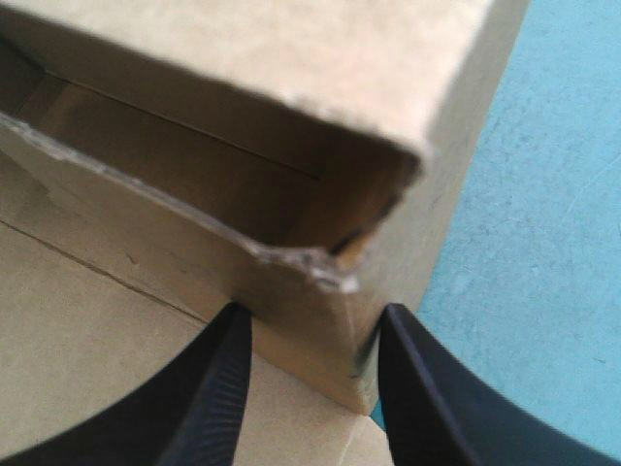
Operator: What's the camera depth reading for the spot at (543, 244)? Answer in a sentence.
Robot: It's roughly 9.6 in from the lens.
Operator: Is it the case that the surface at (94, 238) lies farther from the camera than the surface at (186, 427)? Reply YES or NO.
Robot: YES.
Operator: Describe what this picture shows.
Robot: A close-up of a brown cardboard structure with an opening in it, with the dark fingers of a gripper at its edge and a blue-teal surface to the right.
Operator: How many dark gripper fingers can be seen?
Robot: Two
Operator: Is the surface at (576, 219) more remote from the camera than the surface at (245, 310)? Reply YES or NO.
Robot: YES.
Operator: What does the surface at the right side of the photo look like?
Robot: A plain blue-teal surface
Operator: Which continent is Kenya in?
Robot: Kenya is in Africa.
